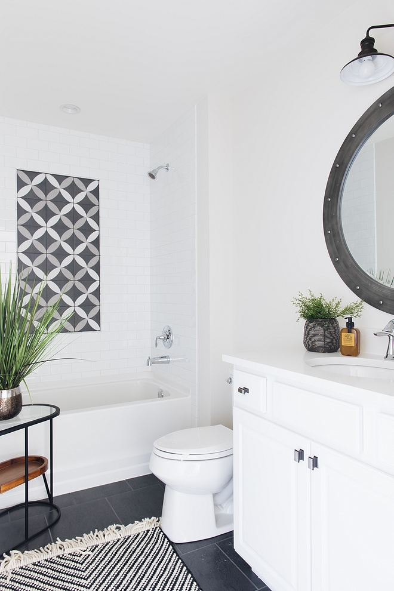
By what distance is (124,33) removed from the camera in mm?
2115

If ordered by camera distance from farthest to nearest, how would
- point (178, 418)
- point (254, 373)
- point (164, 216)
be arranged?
point (164, 216), point (178, 418), point (254, 373)

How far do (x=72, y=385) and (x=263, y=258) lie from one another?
75.0 inches

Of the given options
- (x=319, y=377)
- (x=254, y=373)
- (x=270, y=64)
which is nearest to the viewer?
(x=319, y=377)

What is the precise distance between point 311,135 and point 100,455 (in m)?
2.31

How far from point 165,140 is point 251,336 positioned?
6.16 ft

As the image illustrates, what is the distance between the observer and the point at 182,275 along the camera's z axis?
10.2 ft

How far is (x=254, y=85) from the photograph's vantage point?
2602mm

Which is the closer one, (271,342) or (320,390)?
(320,390)

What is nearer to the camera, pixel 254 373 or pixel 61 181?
pixel 254 373

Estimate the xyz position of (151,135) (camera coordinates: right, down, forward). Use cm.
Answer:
(-40, -139, 351)

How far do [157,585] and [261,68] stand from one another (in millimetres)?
2749

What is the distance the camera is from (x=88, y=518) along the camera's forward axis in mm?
2211

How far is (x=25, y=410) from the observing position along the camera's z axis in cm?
214

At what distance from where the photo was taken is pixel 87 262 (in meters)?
3.46

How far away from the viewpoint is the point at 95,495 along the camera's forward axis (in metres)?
2.48

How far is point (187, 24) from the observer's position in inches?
80.5

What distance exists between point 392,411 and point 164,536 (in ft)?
4.86

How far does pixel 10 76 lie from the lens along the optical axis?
2.55m

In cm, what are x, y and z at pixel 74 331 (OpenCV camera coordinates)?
(-103, 30, 340)

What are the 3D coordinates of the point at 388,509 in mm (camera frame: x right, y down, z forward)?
(517, 579, 1092)

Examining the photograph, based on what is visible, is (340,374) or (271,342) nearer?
(340,374)

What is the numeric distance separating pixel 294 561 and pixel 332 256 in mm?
1289
